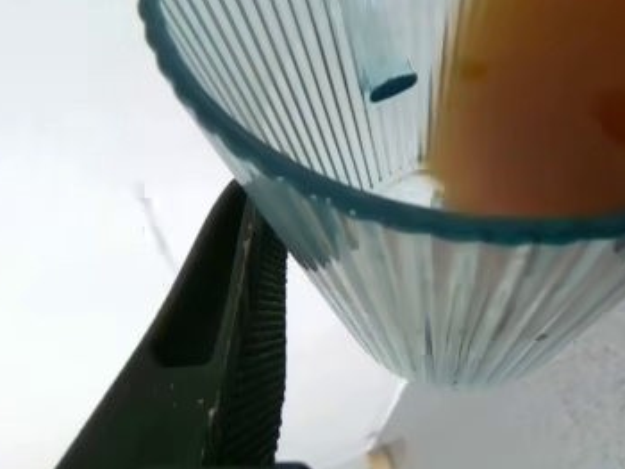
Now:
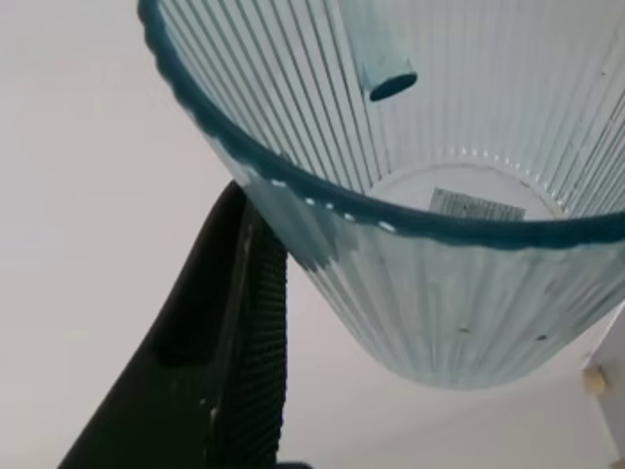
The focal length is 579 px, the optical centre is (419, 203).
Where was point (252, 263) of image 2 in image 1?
on the gripper
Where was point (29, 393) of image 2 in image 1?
out of view
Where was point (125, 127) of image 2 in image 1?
out of view
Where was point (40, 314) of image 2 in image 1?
out of view
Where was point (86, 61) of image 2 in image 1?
out of view
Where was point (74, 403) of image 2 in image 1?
out of view
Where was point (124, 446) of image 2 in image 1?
on the gripper
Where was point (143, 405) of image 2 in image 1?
on the gripper
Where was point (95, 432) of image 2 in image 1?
on the gripper
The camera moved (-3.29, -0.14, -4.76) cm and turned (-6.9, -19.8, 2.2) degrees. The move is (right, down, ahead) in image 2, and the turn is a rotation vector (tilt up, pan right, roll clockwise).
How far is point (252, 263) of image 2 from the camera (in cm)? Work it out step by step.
In image 1: it moves with the camera, so can't triangulate
Depth ≈ 9.0 cm
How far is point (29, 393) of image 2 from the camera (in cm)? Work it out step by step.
In image 1: out of view, so can't triangulate
Depth ≈ 66.1 cm
